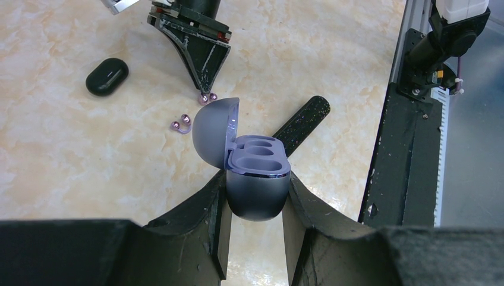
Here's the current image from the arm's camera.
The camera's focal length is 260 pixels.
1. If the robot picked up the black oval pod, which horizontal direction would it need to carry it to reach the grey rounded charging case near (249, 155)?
Right
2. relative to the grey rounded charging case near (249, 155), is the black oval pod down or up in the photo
Up
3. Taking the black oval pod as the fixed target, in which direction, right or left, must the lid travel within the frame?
Left
